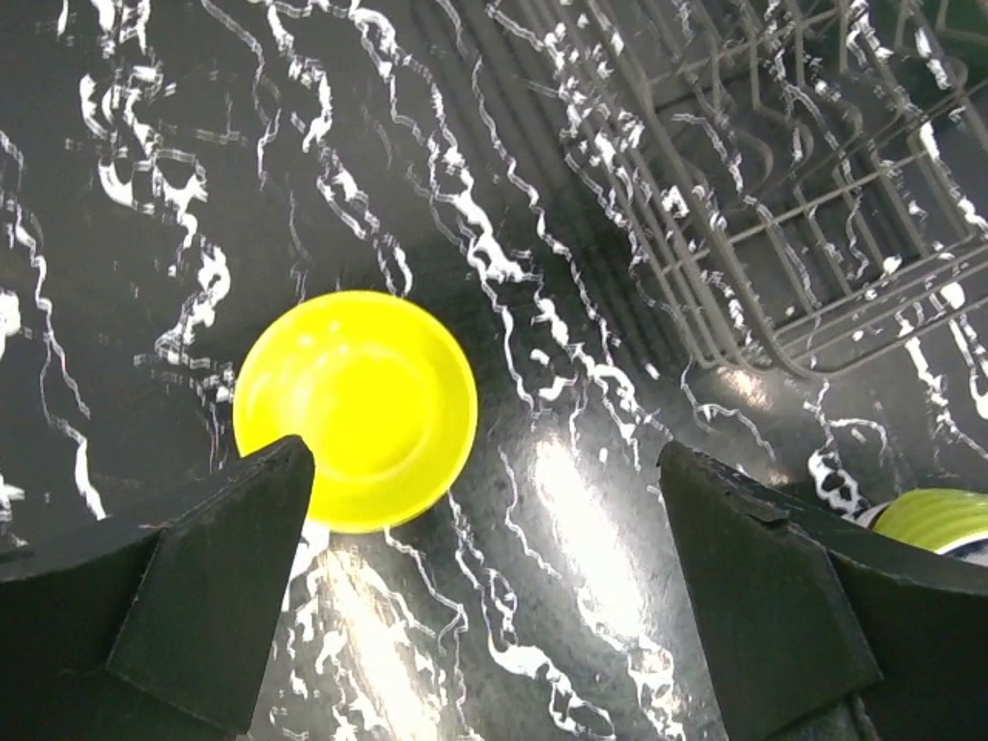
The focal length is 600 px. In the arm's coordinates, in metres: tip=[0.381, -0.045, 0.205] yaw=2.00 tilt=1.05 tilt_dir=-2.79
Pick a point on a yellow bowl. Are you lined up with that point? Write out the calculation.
Yellow bowl: at (358, 371)
Where the gripper would land, going straight down: (452, 467)
Error right in the image ≈ -0.049 m
Error up in the image ≈ 0.051 m
Image right, in the arm's axes = (cos(yaw), sin(yaw)) = (cos(2.00), sin(2.00)) = (-0.416, 0.909)
Image up, in the arm's axes = (-sin(yaw), cos(yaw)) = (-0.909, -0.416)
Move = error right × image right + error up × image up = -0.049 × (-0.416, 0.909) + 0.051 × (-0.909, -0.416) = (-0.026, -0.066) m
Goal = tip + move = (0.381, -0.045) + (-0.026, -0.066) = (0.355, -0.111) m
Distance to move = √((-0.026)² + (-0.066)²) = 0.071 m
Lined up (within 0.02 m)? 0.071 ≥ 0.02, so no
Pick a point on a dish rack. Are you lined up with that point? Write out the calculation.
Dish rack: at (791, 147)
Where the gripper would land, going straight down: (452, 467)
Error right in the image ≈ 0.224 m
Error up in the image ≈ 0.215 m
Image right, in the arm's axes = (cos(yaw), sin(yaw)) = (cos(2.00), sin(2.00)) = (-0.416, 0.909)
Image up, in the arm's axes = (-sin(yaw), cos(yaw)) = (-0.909, -0.416)
Move = error right × image right + error up × image up = 0.224 × (-0.416, 0.909) + 0.215 × (-0.909, -0.416) = (-0.289, 0.114) m
Goal = tip + move = (0.381, -0.045) + (-0.289, 0.114) = (0.092, 0.069) m
Distance to move = √((-0.289)² + 0.114²) = 0.311 m
Lined up (within 0.02 m)? 0.311 ≥ 0.02, so no
